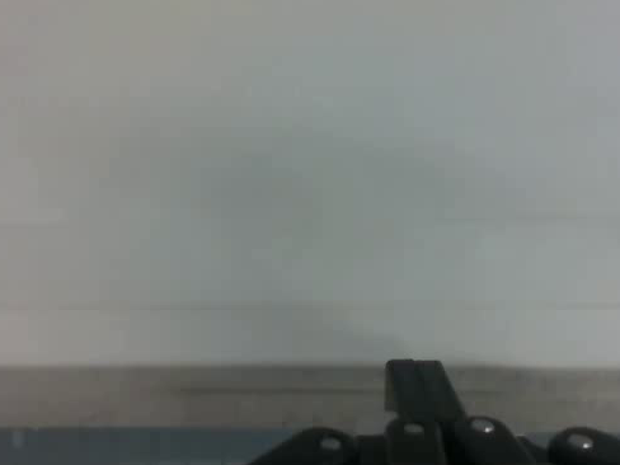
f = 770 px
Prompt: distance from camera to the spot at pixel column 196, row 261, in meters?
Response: Around 0.268 meters.

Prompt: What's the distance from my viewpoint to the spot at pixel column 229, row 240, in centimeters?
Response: Roughly 27.2 centimeters.

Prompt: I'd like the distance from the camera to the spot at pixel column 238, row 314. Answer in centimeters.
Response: It's about 25.6 centimeters away.

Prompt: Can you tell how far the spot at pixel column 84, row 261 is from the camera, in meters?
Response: Maybe 0.270 meters.

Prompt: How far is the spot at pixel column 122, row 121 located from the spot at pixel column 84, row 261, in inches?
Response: Somewhere around 2.5 inches.

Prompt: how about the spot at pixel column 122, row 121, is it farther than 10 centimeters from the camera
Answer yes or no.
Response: Yes.

